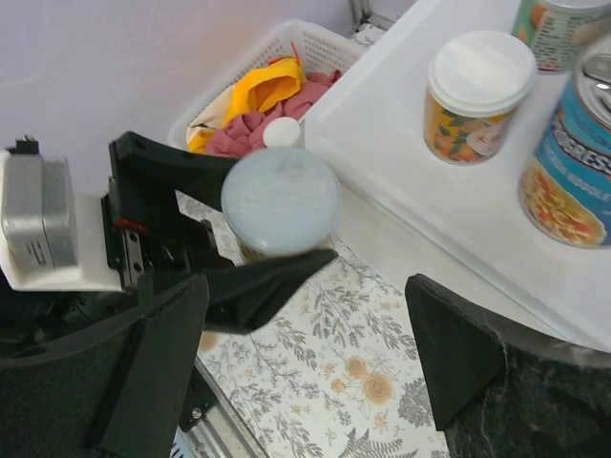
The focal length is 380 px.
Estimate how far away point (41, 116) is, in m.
0.551
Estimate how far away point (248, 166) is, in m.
0.240
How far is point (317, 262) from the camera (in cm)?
23.9
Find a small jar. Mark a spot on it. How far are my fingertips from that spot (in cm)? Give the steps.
Where the fingertips would meet: at (307, 280), depth ≈ 14.9 cm
Small jar: at (482, 72), depth ≈ 24.0 cm
Ahead = object depth - fingertip depth = 24.0 - 14.9 = 9.1 cm
Right of the fingertips ≈ 11.3 cm
Down from the fingertips ≈ -12.3 cm
Distance = √(ahead² + right² + down²) = √(9.1² + 11.3² + (-12.3)²) = 19.0 cm
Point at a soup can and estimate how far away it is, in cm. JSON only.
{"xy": [557, 29], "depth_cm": 26.7}
